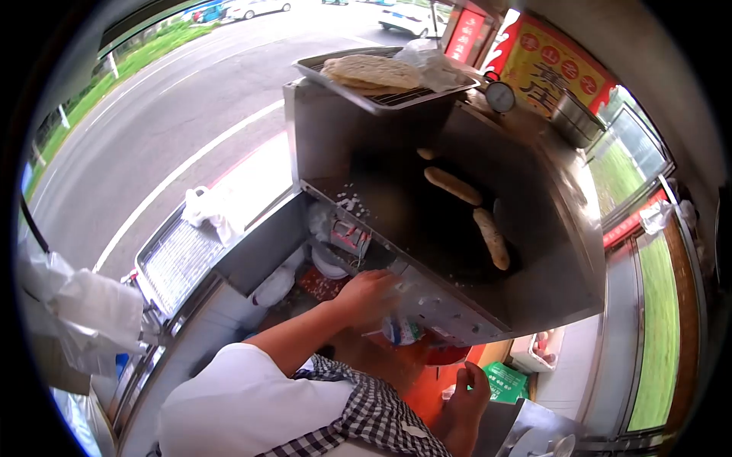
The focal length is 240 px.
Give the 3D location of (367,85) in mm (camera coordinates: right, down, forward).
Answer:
(-17, -327, 411)

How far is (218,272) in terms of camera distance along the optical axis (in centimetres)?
63.3

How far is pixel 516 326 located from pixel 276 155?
1297 mm

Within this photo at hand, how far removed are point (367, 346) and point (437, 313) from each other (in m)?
0.604

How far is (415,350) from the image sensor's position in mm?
1247

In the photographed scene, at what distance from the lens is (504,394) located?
1.260 metres

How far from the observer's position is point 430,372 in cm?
140.3

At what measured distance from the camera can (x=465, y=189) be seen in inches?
30.00

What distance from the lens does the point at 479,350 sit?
159.4 cm

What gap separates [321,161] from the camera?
2.323ft

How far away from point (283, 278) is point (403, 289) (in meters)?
0.552

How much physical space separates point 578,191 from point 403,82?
0.583 m

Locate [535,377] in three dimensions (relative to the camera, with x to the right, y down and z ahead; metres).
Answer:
(1.286, 1.089, 1.328)

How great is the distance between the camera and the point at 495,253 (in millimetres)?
647

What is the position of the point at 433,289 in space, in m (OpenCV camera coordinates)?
(0.183, 0.150, 0.716)

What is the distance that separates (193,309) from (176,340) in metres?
0.176

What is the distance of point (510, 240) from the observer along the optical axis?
2.305 ft
